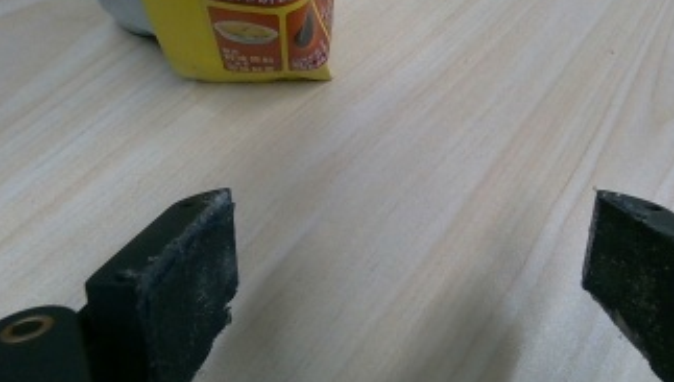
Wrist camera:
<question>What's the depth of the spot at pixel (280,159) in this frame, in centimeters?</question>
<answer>13.3 centimeters.</answer>
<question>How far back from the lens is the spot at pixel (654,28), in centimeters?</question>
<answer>17.0 centimeters.</answer>
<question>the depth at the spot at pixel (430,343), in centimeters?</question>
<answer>11.0 centimeters.</answer>
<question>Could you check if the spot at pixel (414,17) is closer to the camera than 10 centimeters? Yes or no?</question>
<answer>No.</answer>
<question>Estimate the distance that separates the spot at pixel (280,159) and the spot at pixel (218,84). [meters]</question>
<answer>0.034 meters.</answer>
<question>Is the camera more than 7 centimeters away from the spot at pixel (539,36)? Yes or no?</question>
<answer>Yes.</answer>
